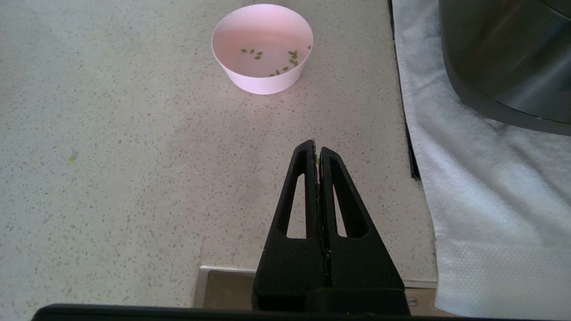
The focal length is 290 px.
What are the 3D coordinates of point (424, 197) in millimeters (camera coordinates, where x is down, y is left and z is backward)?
(38, -147, -311)

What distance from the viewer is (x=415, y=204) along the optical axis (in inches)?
12.10

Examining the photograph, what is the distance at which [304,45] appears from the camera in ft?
1.206

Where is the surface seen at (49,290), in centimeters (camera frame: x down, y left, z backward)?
(12.0, 22.4, -27.2)

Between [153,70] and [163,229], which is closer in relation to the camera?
[163,229]

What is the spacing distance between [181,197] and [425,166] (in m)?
0.265

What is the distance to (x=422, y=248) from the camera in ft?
0.946

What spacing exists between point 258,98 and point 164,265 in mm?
215

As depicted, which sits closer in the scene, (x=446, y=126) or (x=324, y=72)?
(x=446, y=126)

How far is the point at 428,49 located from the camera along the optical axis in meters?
0.388

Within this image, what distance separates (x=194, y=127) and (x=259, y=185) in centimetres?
10.8

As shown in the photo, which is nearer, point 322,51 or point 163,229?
point 163,229

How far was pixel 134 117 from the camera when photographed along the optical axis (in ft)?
1.149

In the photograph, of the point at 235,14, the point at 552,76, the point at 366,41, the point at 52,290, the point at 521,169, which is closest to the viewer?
the point at 552,76

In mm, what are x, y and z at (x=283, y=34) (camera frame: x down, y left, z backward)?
(-171, 5, -389)

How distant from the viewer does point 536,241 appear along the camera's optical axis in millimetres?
286

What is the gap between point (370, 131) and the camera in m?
0.345

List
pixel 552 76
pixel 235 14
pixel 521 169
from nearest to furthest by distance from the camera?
pixel 552 76 → pixel 521 169 → pixel 235 14

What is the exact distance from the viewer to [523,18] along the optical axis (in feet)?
0.751

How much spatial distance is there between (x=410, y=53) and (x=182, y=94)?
0.993ft

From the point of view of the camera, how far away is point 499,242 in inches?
11.26

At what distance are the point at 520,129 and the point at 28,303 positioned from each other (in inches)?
21.21

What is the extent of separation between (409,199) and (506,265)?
0.104m
